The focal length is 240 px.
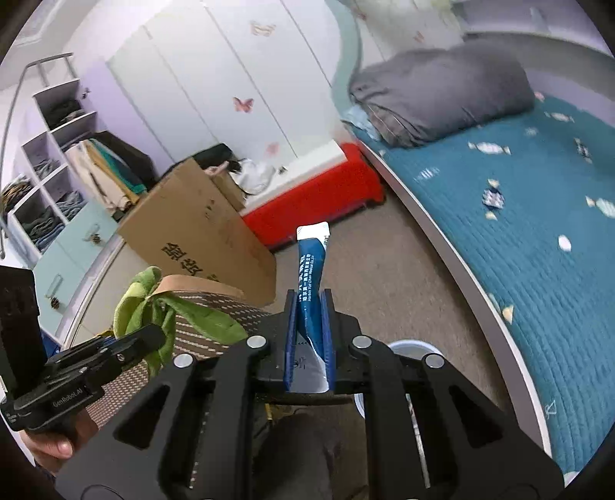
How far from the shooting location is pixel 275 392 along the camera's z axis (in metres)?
0.062

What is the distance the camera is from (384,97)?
2.698ft

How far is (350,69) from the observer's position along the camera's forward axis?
1135 mm

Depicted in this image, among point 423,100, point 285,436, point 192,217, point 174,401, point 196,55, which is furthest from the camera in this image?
point 196,55

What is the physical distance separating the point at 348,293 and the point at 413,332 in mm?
368

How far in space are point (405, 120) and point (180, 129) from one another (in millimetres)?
1334

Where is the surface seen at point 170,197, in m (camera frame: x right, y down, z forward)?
(-0.553, -0.158, 0.827)

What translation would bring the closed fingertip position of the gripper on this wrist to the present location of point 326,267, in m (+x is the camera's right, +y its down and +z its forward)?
(0.093, 0.123, 1.118)

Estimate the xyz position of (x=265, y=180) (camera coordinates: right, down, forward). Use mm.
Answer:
(-257, -339, 1377)

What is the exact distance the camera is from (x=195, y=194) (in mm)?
970

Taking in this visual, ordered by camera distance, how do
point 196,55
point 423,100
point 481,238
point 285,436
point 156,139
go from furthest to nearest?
point 156,139 > point 196,55 > point 423,100 > point 481,238 > point 285,436

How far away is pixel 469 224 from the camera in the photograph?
486mm

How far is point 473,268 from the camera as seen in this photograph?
0.419 meters

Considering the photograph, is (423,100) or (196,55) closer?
(423,100)

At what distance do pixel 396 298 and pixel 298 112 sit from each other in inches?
46.53

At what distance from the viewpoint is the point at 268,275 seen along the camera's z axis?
129.3 cm

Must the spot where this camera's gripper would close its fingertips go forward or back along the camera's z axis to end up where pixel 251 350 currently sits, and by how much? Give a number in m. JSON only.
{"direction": "back", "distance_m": 0.056}

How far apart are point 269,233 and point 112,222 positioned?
948 millimetres

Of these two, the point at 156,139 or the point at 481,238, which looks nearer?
the point at 481,238

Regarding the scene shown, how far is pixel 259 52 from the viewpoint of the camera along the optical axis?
105.6cm

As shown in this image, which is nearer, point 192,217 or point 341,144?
point 192,217

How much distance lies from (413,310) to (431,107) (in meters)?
0.796

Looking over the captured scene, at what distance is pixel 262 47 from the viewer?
1.034 metres

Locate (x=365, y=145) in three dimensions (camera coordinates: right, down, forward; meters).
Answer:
(0.296, -0.477, 1.140)

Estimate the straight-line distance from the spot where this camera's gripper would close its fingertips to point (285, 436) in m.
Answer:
0.364

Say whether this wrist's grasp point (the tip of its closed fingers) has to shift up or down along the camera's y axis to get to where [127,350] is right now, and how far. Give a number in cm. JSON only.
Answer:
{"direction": "down", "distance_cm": 3.5}

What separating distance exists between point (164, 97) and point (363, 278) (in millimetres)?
1616
